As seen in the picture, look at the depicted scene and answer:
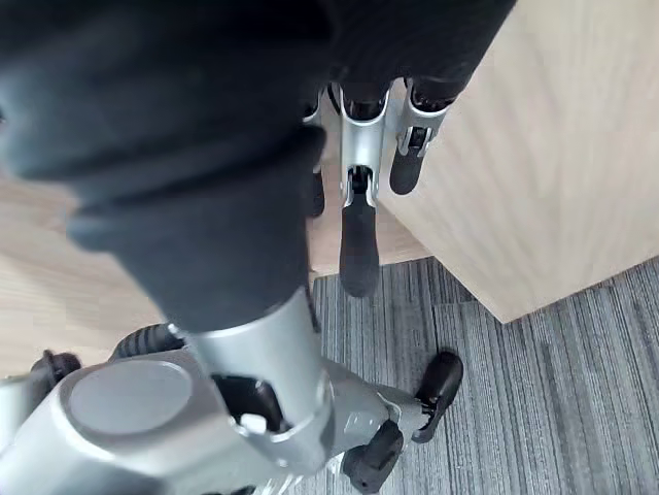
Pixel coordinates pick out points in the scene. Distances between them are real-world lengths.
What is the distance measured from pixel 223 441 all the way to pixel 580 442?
63.0 centimetres

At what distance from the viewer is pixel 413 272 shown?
2.527 feet

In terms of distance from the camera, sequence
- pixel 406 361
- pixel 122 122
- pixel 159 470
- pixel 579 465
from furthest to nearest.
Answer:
pixel 406 361 → pixel 579 465 → pixel 159 470 → pixel 122 122

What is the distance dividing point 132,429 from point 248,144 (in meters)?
0.151

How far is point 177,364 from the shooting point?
0.590 ft

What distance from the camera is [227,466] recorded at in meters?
0.164

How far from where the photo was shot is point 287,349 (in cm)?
12.2

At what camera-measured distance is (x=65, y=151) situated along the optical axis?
0.064 meters

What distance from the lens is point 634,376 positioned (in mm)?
498

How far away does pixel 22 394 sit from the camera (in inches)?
7.39

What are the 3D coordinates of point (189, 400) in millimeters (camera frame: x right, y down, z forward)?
(-69, 74, 164)

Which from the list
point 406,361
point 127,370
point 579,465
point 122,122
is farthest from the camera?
point 406,361

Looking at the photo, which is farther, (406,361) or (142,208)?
(406,361)

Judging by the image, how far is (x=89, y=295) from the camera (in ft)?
1.523

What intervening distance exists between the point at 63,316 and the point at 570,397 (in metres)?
0.821

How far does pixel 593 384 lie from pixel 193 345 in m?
0.681

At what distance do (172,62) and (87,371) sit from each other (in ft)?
0.565

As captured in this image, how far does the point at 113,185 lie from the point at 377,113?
0.347 feet

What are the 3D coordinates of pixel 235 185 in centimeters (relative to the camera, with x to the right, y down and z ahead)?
(-2.1, -1.8, 7.5)

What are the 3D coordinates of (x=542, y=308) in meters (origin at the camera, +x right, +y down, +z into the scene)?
(0.430, 0.096, 0.605)

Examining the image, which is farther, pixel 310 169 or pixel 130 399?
pixel 130 399

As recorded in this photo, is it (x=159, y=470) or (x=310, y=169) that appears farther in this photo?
(x=159, y=470)

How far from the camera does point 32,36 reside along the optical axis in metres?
0.050
